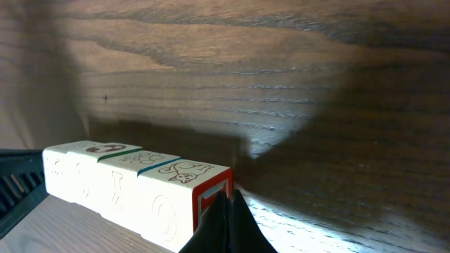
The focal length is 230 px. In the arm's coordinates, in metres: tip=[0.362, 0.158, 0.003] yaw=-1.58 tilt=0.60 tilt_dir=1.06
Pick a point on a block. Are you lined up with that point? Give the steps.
Block: pixel (180, 185)
Where the gripper would land, going straight down: (237, 196)
Gap right in the picture ≈ -0.011 m
Gap up in the picture ≈ 0.013 m
Picture right, in the arm's axes = (cos(yaw), sin(yaw)) = (cos(-1.58), sin(-1.58)) = (-0.009, -1.000)
Picture up, in the arm's axes = (-sin(yaw), cos(yaw)) = (1.000, -0.009)
Move = gap right × picture right + gap up × picture up = -0.011 × (-0.009, -1.000) + 0.013 × (1.000, -0.009) = (0.013, 0.011) m
Target = tip + move = (0.362, 0.158) + (0.013, 0.011) = (0.375, 0.169) m
Length of the move = √(0.013² + 0.011²) = 0.017 m
Lined up (within 0.02 m)? 0.017 < 0.02, so yes
